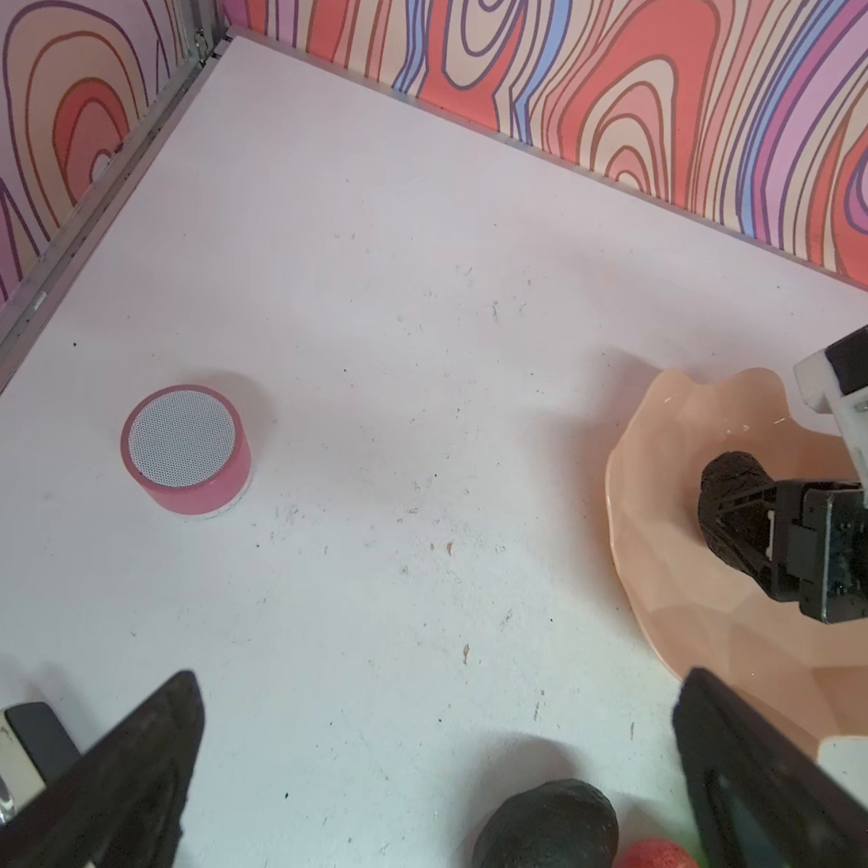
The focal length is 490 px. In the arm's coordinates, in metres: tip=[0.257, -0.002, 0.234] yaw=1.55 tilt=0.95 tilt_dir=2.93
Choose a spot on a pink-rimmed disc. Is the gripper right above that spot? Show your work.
Pink-rimmed disc: at (183, 444)
Spot straight below the gripper: (335, 691)
Offset right in the picture: about -0.096 m
Offset up in the picture: about 0.115 m
Picture right, in the arm's axes = (cos(yaw), sin(yaw)) = (cos(1.55), sin(1.55)) = (0.021, 1.000)
Picture up, in the arm's axes = (-sin(yaw), cos(yaw)) = (-1.000, 0.021)
Move = offset right * picture right + offset up * picture up = -0.096 * (0.021, 1.000) + 0.115 * (-1.000, 0.021) = (-0.117, -0.094) m
Target = tip + move = (0.257, -0.002) + (-0.117, -0.094) = (0.140, -0.096) m
Length of the move = sqrt((-0.117)^2 + (-0.094)^2) = 0.150 m
Lined up (within 0.02 m)? 0.150 >= 0.02, so no
